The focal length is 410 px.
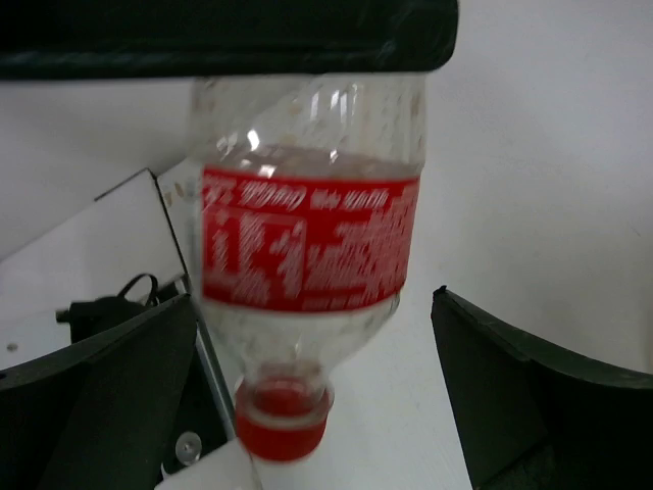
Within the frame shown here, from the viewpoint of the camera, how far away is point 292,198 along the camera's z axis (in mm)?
84

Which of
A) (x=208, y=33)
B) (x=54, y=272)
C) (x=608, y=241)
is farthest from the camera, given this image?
(x=54, y=272)

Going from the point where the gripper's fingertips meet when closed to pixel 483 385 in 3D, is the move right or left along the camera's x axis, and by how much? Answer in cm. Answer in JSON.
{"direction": "right", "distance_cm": 4.4}

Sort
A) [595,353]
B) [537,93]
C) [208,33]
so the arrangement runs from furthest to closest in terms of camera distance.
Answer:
[537,93]
[595,353]
[208,33]

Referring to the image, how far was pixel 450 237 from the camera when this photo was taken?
415mm

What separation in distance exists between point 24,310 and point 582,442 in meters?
0.668

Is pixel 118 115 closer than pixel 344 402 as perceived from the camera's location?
No

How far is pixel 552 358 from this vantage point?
82mm

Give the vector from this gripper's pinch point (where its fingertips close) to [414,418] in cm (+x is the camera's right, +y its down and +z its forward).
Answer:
(8.3, 13.3, 21.1)

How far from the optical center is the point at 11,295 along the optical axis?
565 mm

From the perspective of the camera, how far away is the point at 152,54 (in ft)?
0.200

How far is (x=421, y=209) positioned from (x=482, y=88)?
0.563 ft

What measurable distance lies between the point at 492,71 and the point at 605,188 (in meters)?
0.191

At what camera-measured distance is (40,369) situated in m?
0.082

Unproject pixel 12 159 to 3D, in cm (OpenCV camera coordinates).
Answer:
(-38.7, -10.8, 48.8)

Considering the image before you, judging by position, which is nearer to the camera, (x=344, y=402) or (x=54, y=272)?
(x=344, y=402)

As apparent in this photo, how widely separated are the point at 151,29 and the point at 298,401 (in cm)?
10.2

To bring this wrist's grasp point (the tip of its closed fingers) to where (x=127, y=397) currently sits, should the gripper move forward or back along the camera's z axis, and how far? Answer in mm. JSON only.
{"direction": "back", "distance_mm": 52}

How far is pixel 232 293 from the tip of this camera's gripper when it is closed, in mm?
63

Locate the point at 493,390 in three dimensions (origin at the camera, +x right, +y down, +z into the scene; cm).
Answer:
(3.8, 3.3, 9.3)

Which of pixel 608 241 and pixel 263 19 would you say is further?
pixel 608 241

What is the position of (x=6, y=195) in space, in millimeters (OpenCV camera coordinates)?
(-421, -68, 521)

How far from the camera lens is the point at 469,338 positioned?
0.356 feet

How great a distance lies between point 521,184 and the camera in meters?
0.413

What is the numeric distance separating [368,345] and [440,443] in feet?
0.347

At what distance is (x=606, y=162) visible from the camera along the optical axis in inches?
15.61

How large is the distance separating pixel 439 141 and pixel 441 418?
0.965ft
